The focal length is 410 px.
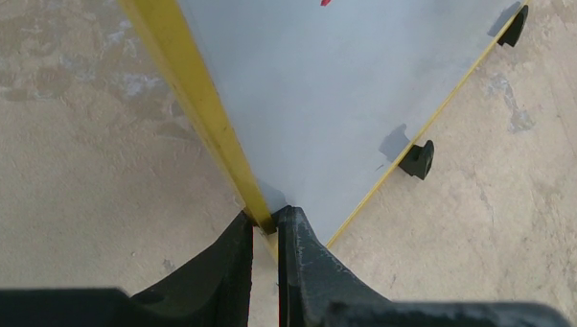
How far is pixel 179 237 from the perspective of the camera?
0.24m

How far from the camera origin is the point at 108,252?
0.22 metres

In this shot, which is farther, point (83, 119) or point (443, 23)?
point (83, 119)

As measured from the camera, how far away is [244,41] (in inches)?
2.92

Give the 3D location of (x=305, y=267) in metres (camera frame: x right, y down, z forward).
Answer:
(0.004, 0.023, 0.094)

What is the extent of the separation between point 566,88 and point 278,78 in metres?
0.39

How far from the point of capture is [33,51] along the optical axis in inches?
8.92

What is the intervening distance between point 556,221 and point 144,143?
0.33 metres

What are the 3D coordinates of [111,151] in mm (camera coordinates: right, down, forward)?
(-99, -7, 232)

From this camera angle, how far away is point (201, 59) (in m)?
0.07

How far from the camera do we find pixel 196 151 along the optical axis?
24.9 cm

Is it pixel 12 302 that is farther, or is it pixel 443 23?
pixel 443 23

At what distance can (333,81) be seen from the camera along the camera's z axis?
0.371ft

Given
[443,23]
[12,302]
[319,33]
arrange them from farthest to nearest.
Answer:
[443,23]
[319,33]
[12,302]

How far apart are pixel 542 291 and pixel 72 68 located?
0.37 m

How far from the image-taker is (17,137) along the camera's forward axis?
0.22 m

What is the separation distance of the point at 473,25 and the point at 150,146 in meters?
0.19

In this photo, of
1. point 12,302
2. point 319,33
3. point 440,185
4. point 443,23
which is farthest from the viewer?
point 440,185

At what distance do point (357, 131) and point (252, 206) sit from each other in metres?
0.06

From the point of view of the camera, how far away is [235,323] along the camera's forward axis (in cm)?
9.0

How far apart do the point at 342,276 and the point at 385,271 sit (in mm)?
202

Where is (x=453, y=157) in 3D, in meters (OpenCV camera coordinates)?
(0.127, -0.005, 0.314)

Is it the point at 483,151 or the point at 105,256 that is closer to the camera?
the point at 105,256
